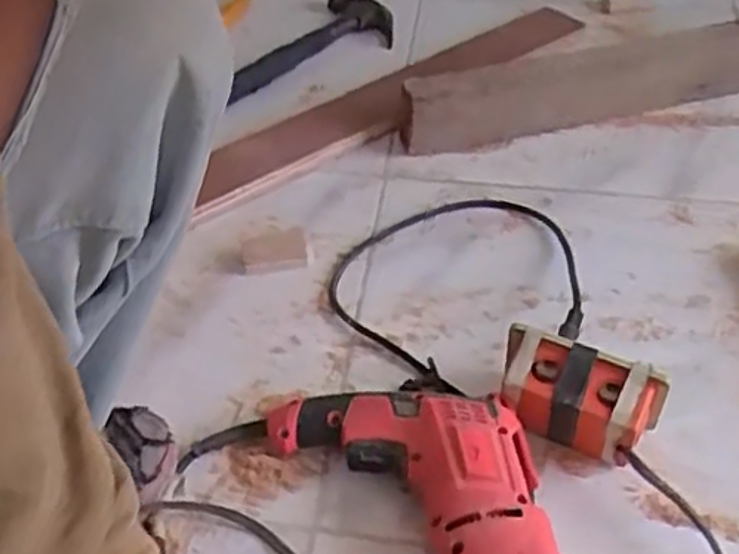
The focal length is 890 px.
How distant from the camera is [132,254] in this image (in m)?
0.374

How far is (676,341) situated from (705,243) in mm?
175

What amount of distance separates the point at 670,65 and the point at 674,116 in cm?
8.0

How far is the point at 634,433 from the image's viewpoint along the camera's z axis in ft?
2.097

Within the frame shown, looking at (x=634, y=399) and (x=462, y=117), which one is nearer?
(x=634, y=399)

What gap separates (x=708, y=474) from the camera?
679 millimetres

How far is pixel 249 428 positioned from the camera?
0.681m

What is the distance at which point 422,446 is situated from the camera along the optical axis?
24.74 inches

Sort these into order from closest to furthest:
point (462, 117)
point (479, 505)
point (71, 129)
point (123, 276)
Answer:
point (71, 129) → point (123, 276) → point (479, 505) → point (462, 117)

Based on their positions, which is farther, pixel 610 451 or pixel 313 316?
pixel 313 316

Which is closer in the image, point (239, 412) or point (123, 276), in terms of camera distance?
point (123, 276)

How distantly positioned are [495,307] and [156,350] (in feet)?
1.005

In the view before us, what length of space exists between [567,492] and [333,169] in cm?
48.6

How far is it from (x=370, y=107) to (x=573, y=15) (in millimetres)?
468

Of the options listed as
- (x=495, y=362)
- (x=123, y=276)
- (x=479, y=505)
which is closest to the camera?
(x=123, y=276)

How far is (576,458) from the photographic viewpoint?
68.3 centimetres

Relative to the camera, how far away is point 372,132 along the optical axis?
3.398 ft

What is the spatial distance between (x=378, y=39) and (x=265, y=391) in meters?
0.683

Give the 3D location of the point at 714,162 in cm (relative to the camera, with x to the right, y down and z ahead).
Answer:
(38.6, -12.9, 100.8)

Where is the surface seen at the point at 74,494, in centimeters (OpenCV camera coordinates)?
(-10.2, 7.5, 30.8)

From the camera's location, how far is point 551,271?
85.5 cm

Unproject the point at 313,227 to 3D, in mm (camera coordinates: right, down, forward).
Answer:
(-57, -50, 897)

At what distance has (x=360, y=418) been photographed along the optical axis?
2.177 feet
